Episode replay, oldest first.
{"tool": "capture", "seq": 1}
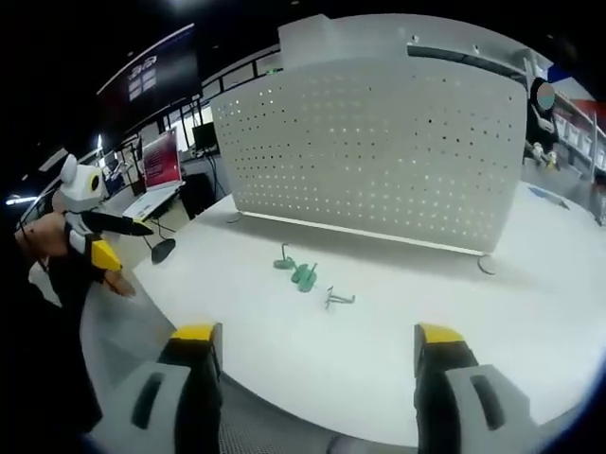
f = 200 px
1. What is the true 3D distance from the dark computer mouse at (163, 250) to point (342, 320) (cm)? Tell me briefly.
About 53.6 centimetres, straight-line.
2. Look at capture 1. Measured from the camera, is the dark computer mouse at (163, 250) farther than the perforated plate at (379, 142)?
yep
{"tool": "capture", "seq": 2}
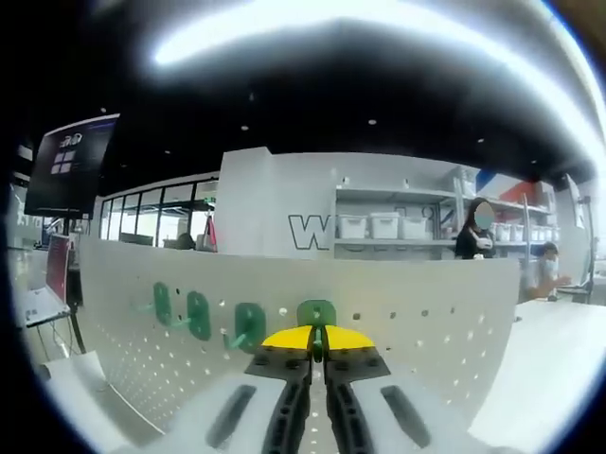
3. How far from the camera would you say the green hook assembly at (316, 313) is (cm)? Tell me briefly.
I'd estimate 12.3 centimetres.
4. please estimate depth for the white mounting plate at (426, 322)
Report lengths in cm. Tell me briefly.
I'd say 12.2 centimetres.
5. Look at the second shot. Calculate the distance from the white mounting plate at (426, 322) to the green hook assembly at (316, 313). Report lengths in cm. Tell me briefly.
Somewhere around 8.3 centimetres.
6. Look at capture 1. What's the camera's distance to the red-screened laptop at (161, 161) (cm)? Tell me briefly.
It's about 65.3 centimetres away.
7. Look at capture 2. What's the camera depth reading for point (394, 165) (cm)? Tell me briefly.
Depth: 264.2 centimetres.
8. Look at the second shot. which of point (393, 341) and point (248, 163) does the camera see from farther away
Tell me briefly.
Farther: point (248, 163)
